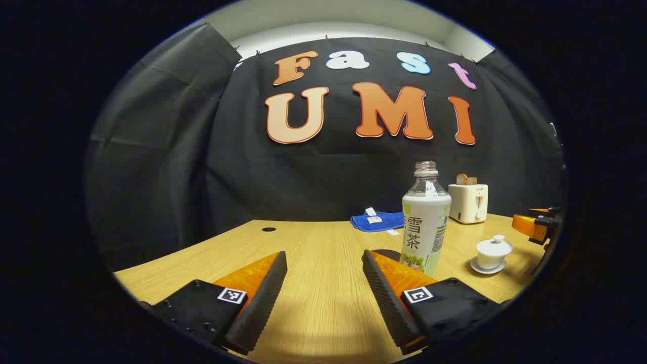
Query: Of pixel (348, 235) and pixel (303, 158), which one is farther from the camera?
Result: My answer is pixel (303, 158).
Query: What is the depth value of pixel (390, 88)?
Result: 64.6 cm or so.
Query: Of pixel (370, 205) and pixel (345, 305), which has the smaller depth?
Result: The closer one is pixel (345, 305).
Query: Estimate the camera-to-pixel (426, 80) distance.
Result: I'd estimate 60.9 cm.
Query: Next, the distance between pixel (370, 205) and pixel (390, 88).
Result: I'd say 69.7 cm.
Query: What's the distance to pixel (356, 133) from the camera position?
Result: I'd estimate 70.3 cm.
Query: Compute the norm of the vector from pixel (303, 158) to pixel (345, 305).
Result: Straight line: 69.1 cm.
